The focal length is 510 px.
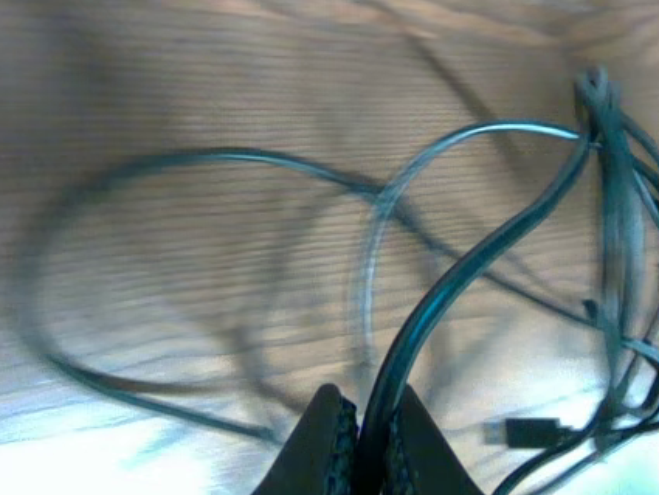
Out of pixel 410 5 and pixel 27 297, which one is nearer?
pixel 27 297

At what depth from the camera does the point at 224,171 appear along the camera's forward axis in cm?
23.7

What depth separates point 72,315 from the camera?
0.661 feet

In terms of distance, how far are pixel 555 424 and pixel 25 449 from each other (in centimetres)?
30.0

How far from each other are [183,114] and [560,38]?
1.004 ft

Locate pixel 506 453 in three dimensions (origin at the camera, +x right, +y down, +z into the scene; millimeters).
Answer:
(109, 127, 304)

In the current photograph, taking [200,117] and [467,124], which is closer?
[200,117]

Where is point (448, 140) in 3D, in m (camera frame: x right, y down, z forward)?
(0.075, -0.067, 0.308)

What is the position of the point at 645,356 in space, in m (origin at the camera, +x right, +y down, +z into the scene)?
(0.254, 0.087, 0.387)

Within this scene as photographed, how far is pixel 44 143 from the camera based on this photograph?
0.664 ft

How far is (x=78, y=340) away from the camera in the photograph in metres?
0.202

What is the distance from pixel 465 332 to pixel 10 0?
0.272 metres

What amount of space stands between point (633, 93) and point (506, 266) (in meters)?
0.237

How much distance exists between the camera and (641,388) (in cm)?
37.9

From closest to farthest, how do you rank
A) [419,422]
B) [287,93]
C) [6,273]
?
[419,422] < [6,273] < [287,93]

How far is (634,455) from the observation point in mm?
369

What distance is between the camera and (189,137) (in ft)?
0.757

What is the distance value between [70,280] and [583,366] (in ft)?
1.073

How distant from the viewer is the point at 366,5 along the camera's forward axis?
287 millimetres

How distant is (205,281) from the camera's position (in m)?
0.227

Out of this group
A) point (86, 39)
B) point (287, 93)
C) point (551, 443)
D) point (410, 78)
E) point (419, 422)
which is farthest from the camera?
point (551, 443)

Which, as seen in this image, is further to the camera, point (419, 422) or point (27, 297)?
point (27, 297)

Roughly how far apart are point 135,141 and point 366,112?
0.123 m
